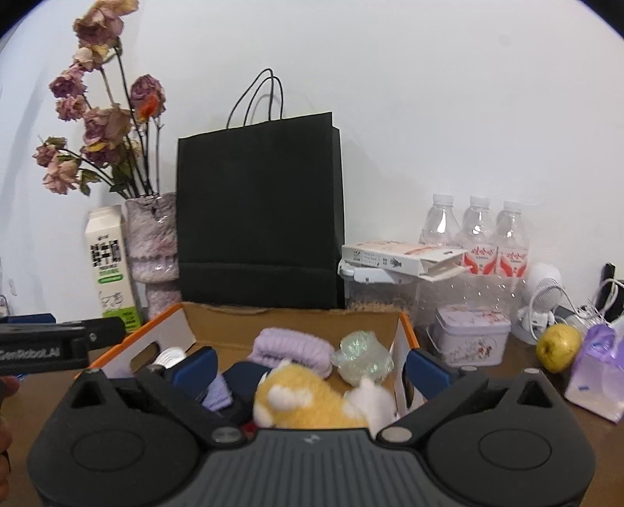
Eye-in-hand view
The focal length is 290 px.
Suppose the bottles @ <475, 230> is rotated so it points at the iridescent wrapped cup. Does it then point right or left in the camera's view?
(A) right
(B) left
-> (B) left
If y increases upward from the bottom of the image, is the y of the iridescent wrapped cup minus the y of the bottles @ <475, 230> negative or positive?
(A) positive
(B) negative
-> (B) negative
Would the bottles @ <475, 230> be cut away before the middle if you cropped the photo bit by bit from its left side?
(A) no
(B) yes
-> (A) no
